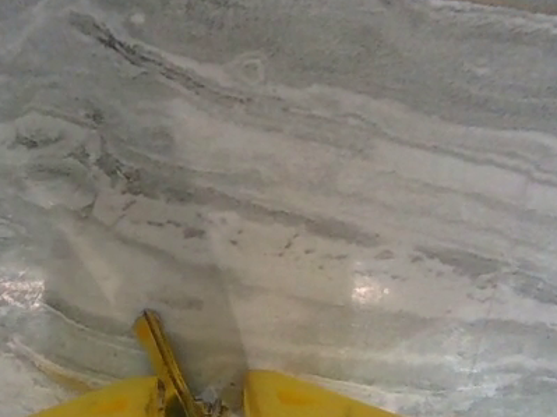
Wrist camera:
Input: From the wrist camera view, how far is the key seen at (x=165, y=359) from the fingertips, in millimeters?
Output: 11
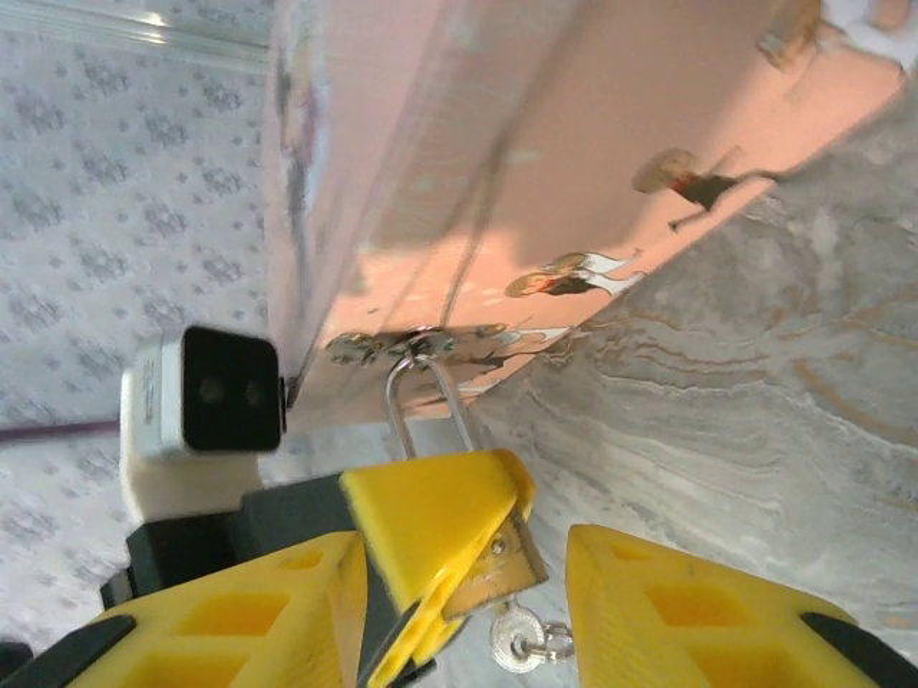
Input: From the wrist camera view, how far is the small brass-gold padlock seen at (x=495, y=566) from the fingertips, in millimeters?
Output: 45
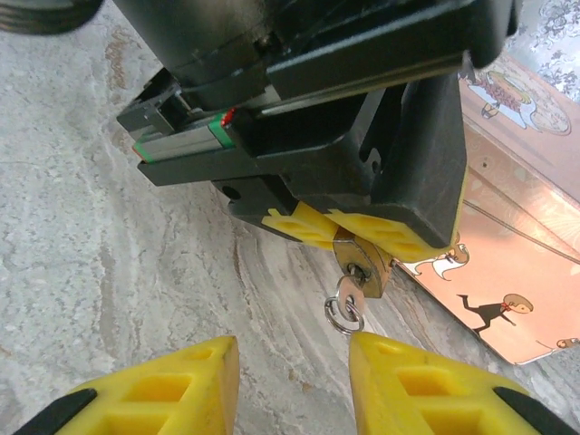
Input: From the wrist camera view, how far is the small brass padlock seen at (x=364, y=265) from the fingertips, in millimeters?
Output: 36
